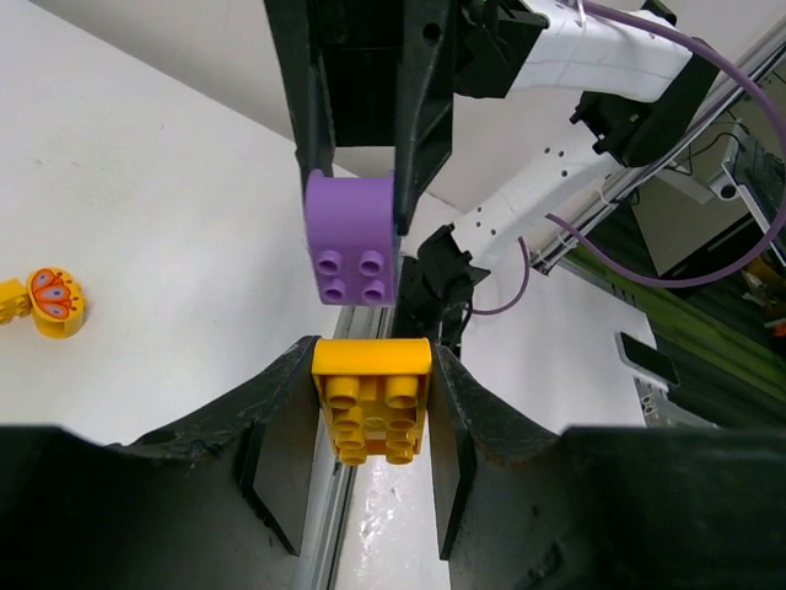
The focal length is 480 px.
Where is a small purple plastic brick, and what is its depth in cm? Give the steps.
Location: (350, 232)
Endpoints: (351, 178), (351, 304)
Span in the image = 304 − 178 = 126 px
Real span ≈ 5.0 cm
Depth = focal length × real span ÷ span in the image = 480 × 5.0 ÷ 126 = 19.0 cm
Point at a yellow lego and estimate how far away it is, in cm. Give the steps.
Location: (15, 300)
Endpoints: (15, 279), (15, 315)
Span in the image = 315 − 279 = 36 px
Real span ≈ 3.4 cm
Depth = focal length × real span ÷ span in the image = 480 × 3.4 ÷ 36 = 45.3 cm
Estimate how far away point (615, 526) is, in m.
0.03
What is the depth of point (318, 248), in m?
0.18
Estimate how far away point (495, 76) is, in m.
0.32
